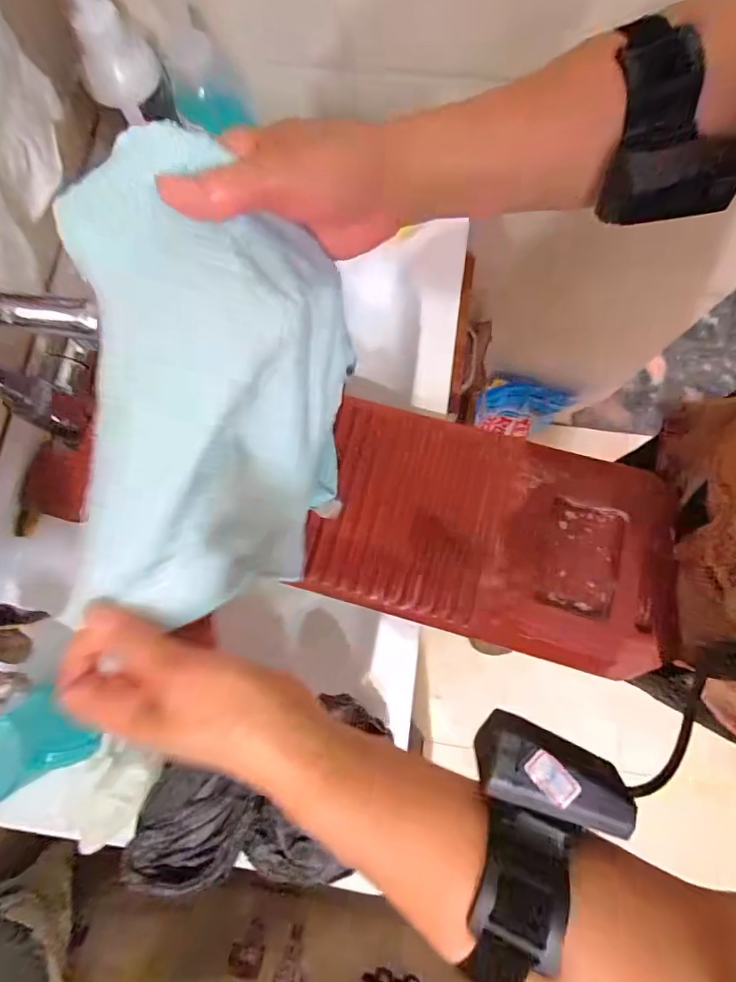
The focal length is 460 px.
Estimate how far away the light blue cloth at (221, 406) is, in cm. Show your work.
Edge pixels: (165, 121), (180, 627)
Real span ≈ 34.7 cm
Span in the image = sqrt((180 - 165)^2 + (627 - 121)^2) = 506 px
Distance from the camera = focal length * real span / span in the image = 460 * 34.7 / 506 = 31.5 cm
